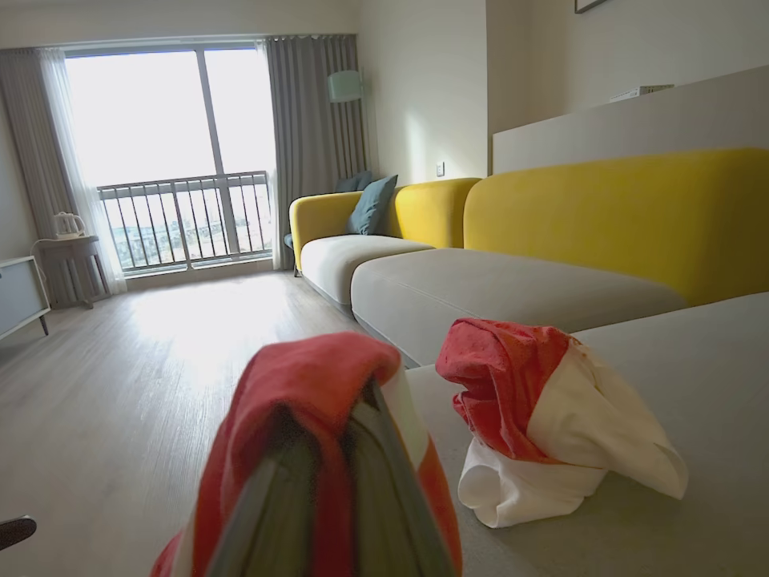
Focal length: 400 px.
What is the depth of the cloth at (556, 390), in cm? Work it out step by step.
Real size ≈ 13.9 cm
Edge pixels: (547, 327), (575, 508)
Size in pixels = sqrt((575 - 547)^2 + (508 - 327)^2) = 183 px
Distance = focal length * real size / size in pixels = 400 * 13.9 / 183 = 30.4 cm
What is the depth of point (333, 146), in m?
3.758
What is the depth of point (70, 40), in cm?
311.9
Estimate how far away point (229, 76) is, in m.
3.625
